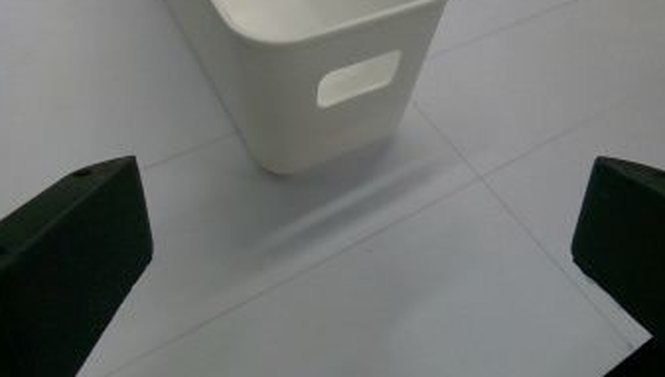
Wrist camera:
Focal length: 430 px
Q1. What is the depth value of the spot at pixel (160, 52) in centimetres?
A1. 27.7 centimetres.

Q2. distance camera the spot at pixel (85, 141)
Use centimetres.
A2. 23.5 centimetres.

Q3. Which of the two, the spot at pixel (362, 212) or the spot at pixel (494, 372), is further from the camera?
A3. The spot at pixel (362, 212).

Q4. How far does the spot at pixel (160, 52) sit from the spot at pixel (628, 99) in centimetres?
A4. 30.3 centimetres.

